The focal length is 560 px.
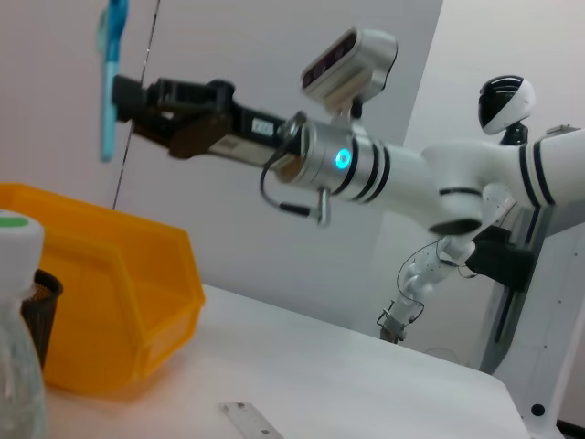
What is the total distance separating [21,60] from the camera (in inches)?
30.70

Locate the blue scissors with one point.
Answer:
[111, 82]

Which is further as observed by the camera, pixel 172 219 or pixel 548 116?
pixel 548 116

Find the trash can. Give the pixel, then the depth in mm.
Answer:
(101, 312), 408 mm

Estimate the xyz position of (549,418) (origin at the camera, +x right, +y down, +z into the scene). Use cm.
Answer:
(84.2, 62.9, 179.7)

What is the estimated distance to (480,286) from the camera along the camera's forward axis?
2317 millimetres

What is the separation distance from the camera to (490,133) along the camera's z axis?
1972 mm

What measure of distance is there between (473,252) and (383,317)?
0.422 meters

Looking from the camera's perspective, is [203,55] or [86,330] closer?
[86,330]

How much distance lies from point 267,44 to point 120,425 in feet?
1.839

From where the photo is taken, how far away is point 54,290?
0.346m

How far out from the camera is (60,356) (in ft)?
1.380

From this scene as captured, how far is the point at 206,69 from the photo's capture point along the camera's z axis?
2.620 feet

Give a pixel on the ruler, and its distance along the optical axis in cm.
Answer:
(251, 423), 44.8 cm

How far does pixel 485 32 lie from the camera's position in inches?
89.05

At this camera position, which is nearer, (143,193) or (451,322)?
(143,193)

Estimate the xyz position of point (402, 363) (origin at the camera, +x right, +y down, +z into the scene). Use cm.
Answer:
(14.3, 17.5, 69.1)

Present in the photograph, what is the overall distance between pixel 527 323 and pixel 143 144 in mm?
1494

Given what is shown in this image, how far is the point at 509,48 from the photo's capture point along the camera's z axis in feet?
7.418

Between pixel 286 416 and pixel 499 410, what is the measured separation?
27.6cm
